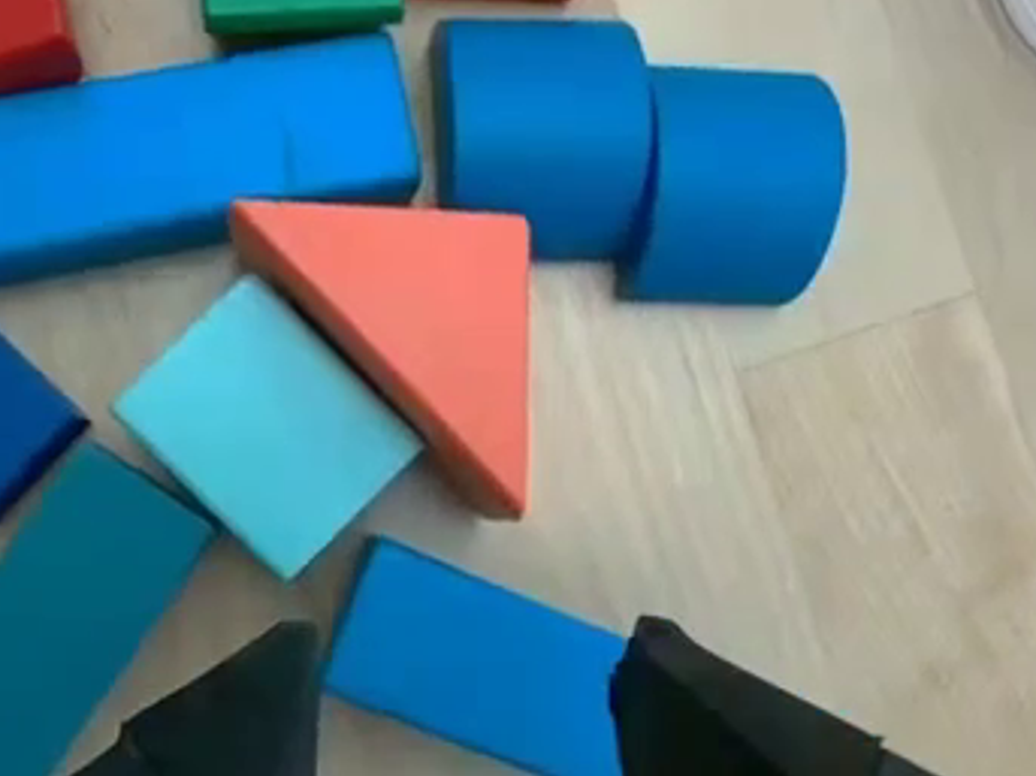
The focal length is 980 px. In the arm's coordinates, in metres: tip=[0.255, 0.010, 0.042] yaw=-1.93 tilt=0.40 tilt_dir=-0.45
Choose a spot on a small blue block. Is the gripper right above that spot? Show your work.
Small blue block: pixel (469, 665)
Going straight down, the gripper lands at: (445, 619)
Offset right in the image ≈ 0.004 m
Offset up in the image ≈ -0.007 m
Image right, in the arm's axes = (cos(yaw), sin(yaw)) = (cos(-1.93), sin(-1.93)) = (-0.352, -0.936)
Image up, in the arm's axes = (-sin(yaw), cos(yaw)) = (0.936, -0.352)
Move = offset right × image right + offset up × image up = 0.004 × (-0.352, -0.936) + (-0.007) × (0.936, -0.352) = (-0.008, -0.001) m
Target = tip + move = (0.255, 0.010) + (-0.008, -0.001) = (0.247, 0.009) m
Distance to move = √((-0.008)² + (-0.001)²) = 0.008 m
Lined up (within 0.02 m)? 0.008 < 0.02, so yes
